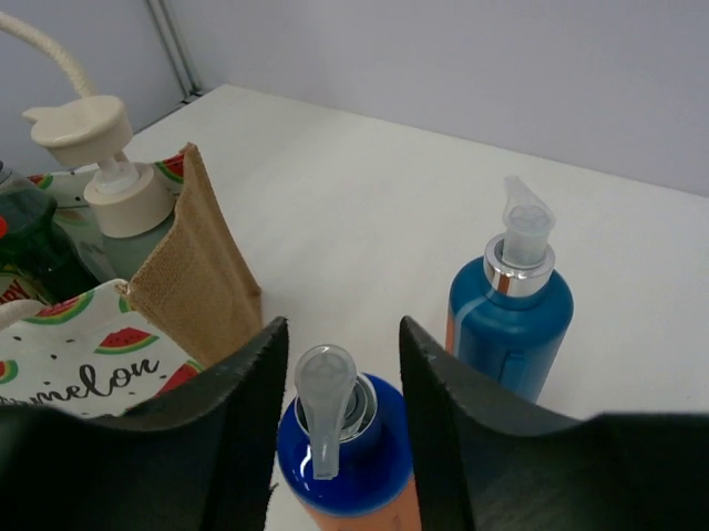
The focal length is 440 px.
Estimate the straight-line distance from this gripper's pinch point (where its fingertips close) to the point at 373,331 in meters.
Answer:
0.213

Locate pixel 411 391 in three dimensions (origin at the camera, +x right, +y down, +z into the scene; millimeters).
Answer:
(17, 35, 126)

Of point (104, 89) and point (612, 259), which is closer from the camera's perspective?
point (612, 259)

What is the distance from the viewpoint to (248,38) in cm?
64.2

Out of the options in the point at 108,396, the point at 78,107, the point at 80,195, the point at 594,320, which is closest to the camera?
the point at 78,107

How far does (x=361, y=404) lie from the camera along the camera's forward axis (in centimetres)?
14.1

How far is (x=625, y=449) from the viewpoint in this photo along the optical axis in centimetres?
3.5

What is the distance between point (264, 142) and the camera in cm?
59.4

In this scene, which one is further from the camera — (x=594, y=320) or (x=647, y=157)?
(x=647, y=157)

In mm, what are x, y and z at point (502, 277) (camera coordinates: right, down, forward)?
(61, 3, 180)

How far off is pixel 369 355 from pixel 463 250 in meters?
0.142

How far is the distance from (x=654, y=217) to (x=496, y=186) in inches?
5.91

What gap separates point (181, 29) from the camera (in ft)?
2.359

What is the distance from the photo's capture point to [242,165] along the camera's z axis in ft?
1.838

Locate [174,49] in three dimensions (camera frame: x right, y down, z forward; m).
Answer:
(-0.309, -0.379, 0.739)

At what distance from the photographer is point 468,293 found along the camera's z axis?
200 millimetres

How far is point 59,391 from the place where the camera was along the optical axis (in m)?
0.249

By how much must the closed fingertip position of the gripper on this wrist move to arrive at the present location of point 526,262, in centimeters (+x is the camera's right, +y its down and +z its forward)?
(7.3, -2.3, 2.5)

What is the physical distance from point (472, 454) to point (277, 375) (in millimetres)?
72

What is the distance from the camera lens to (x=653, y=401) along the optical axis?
0.292 metres

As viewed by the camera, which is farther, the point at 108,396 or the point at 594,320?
the point at 594,320

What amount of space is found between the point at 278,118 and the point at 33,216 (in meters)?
0.431

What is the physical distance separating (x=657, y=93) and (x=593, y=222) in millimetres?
126

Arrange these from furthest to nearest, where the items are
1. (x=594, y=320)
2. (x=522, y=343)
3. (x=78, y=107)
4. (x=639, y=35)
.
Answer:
(x=639, y=35), (x=594, y=320), (x=78, y=107), (x=522, y=343)

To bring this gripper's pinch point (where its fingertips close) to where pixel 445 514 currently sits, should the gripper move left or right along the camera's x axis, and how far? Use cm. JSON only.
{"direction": "right", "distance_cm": 2.1}

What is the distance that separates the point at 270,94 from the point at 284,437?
2.113ft

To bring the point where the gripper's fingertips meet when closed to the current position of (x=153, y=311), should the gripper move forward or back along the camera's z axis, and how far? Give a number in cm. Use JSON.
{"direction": "forward", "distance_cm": 6.4}
